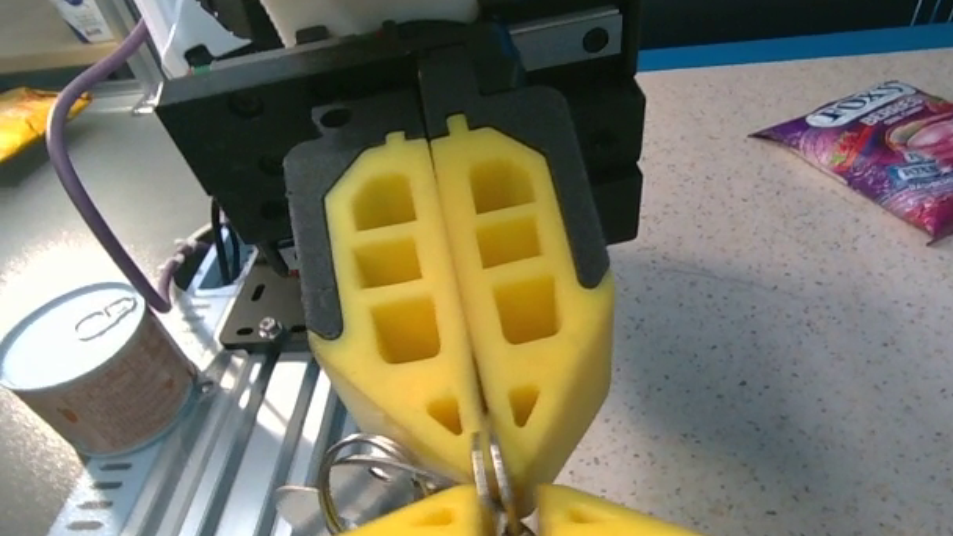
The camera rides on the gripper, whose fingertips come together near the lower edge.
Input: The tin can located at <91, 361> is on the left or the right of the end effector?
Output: left
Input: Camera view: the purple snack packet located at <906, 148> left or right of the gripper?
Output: right
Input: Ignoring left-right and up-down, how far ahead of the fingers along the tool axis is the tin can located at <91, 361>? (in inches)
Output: 7.2
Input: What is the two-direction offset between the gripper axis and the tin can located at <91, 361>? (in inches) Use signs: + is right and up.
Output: -8.0, -3.6
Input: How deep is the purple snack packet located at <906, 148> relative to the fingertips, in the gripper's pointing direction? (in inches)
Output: 13.8
